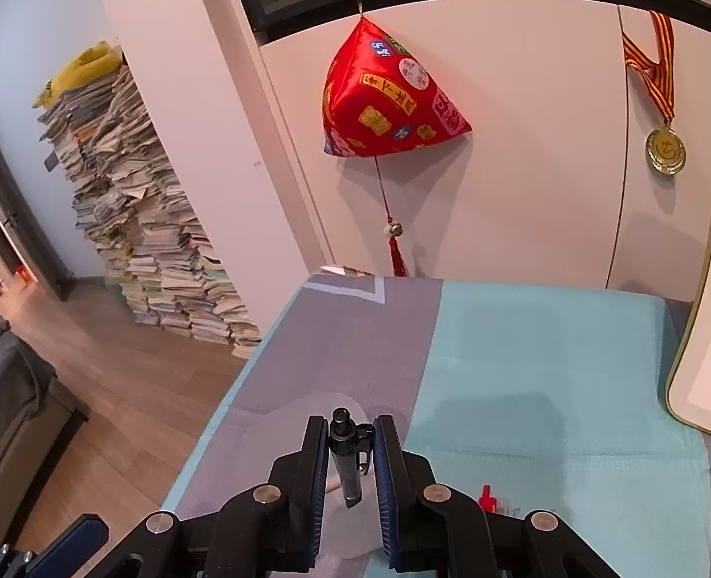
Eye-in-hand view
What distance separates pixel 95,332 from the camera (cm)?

162.5 centimeters from the camera.

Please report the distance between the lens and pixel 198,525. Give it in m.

0.063 meters or so.

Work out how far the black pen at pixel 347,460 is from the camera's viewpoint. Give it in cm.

Around 11.4 centimeters.

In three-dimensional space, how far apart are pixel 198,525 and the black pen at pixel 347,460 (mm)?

I'd say 62 millimeters.

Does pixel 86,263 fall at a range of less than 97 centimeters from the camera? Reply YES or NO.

NO

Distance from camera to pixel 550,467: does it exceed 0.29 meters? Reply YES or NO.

NO

